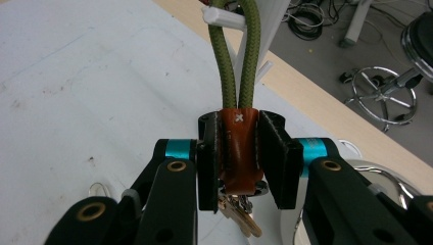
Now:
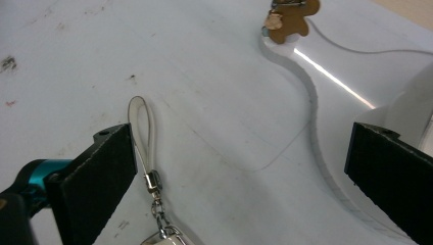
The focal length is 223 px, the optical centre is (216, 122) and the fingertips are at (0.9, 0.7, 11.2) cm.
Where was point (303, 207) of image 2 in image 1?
out of view
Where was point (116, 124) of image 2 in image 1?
[75, 205]
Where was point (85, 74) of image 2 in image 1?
[42, 155]
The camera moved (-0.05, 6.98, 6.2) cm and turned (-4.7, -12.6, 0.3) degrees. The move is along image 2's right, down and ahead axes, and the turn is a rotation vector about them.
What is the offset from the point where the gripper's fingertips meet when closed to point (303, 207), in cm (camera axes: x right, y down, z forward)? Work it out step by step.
In image 1: out of view, so can't triangulate
Depth by eye ≈ 18.1 cm
Right of the camera ≈ 7.2 cm
Down from the camera ≈ 7.0 cm
Offset = (right, down, depth) − fingertips = (7.2, 7.0, 18.1) − (0.9, 0.7, 11.2) = (6.3, 6.3, 6.9) cm
Between the fingers? no
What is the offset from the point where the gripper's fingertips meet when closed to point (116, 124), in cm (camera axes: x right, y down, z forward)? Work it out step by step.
In image 1: (75, 205)
Lens distortion: small
Corrected for the turn = (75, 205) rotated by (4.7, 12.6, -0.3) degrees = (139, 178)
Parallax in y = 178 − 124 = 54 px
Pixels from centre = 178 − 122 = 56 px
Depth = (focal length × move down − pixels from centre × move ahead) ÷ parallax = (223 × 6.98 − 56 × 6.2) ÷ 54 = (1556.54 − 347.2) ÷ 54 = 1209.34 ÷ 54 = 22.4 cm
Right of the camera = (x − centre x) × depth ÷ focal length = (116 − 216) × 22.4 ÷ 223 = -10.0 cm
Down from the camera = (y − centre y) × depth ÷ focal length = (124 − 122) × 22.4 ÷ 223 = 0.2 cm
Offset = (right, down, depth) − fingertips = (-10.0, 0.2, 22.4) − (0.9, 0.7, 11.2) = (-10.9, -0.5, 11.2) cm
Between the fingers? no
